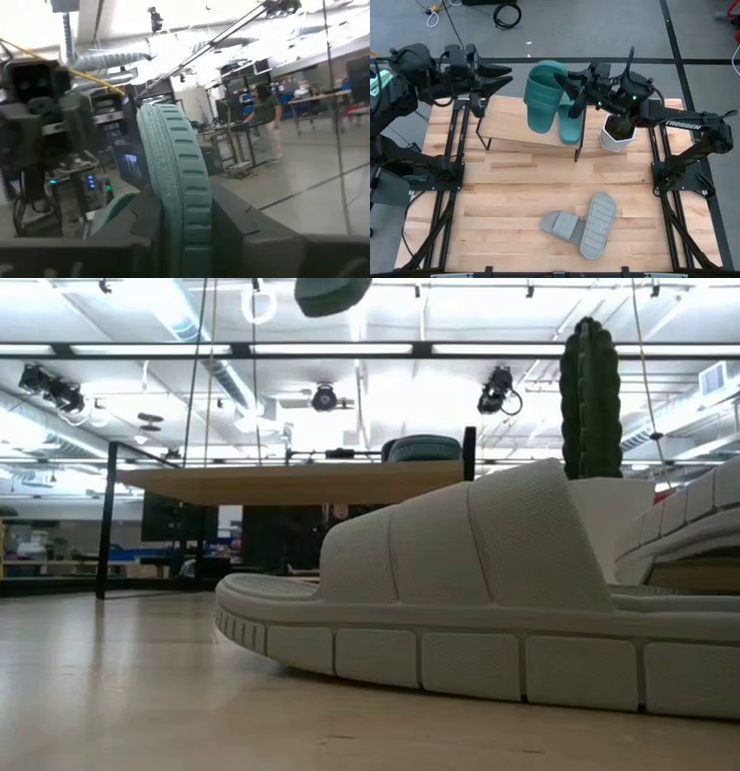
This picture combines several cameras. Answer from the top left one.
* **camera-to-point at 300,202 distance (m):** 3.21
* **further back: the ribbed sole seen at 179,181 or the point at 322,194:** point at 322,194
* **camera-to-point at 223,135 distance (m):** 5.03
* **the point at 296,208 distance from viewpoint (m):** 3.10
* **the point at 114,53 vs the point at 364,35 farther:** point at 364,35
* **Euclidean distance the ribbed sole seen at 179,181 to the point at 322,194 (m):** 3.66
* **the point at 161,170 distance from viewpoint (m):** 0.08
